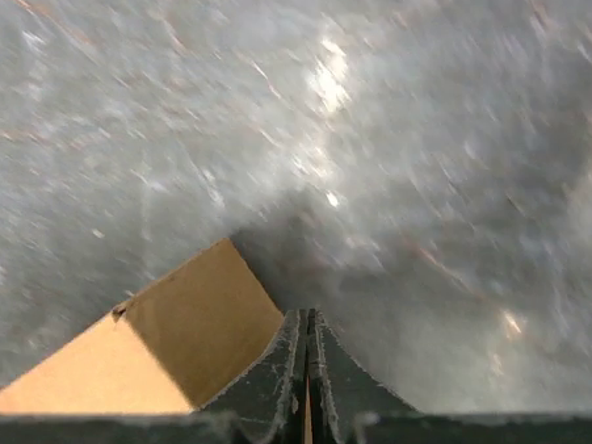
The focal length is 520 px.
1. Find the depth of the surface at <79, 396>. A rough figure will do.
around 12cm
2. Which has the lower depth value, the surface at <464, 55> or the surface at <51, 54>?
the surface at <464, 55>
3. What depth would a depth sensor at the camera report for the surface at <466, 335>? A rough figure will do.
around 15cm
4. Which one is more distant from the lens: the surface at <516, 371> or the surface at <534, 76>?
the surface at <516, 371>
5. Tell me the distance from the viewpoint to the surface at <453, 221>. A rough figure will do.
around 14cm
